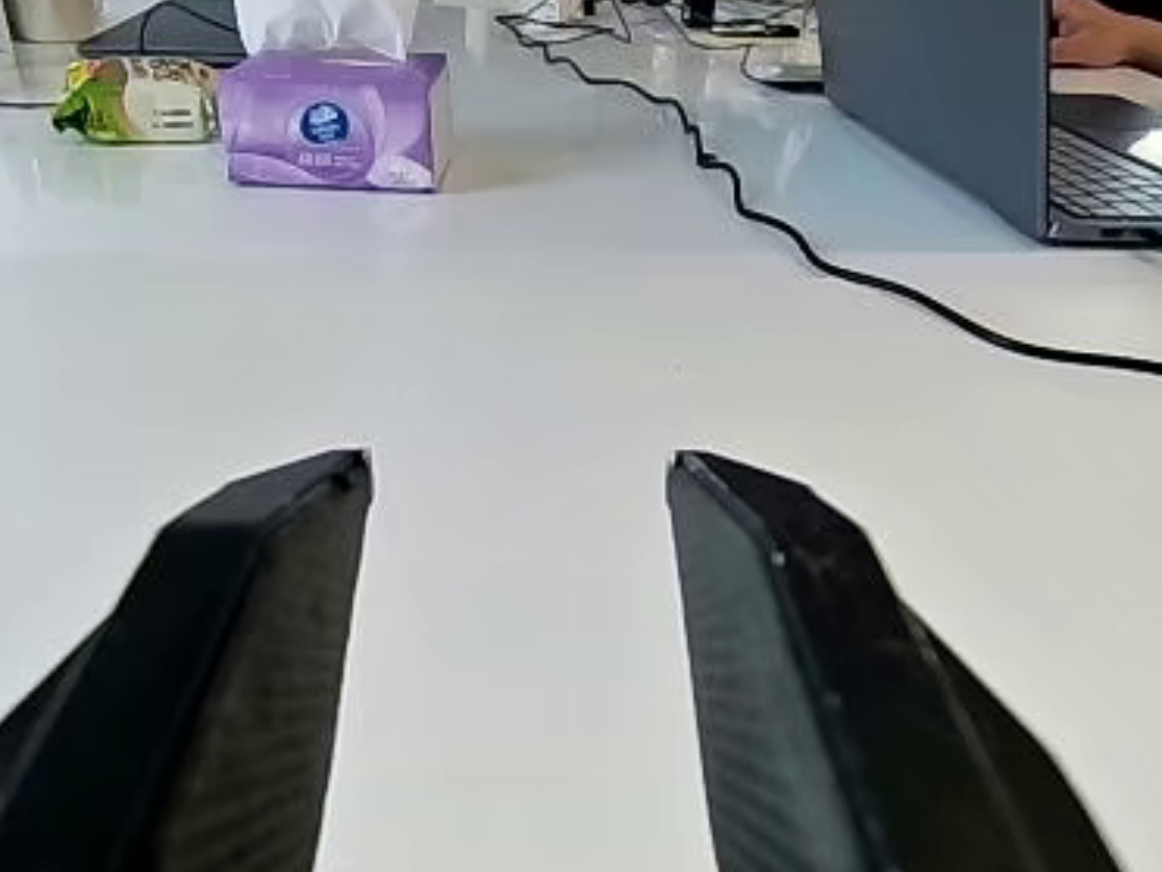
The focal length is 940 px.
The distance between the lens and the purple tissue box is fifty-five centimetres.
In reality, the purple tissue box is seven centimetres wide.
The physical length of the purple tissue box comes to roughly thirteen centimetres.
